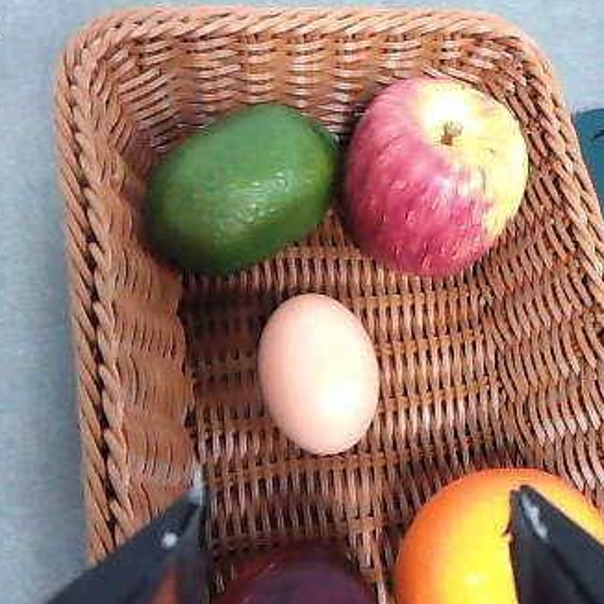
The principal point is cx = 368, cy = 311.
1. What are the camera-frame x, y, z coordinates of the apple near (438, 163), in cm? The axes are x forward, y left, z up.
30.2, -2.5, 5.3
2. Estimate the camera-relative 3D coordinates of the egg. Units: cm. Axes: x forward, y left, z up.
29.8, 1.8, -1.7
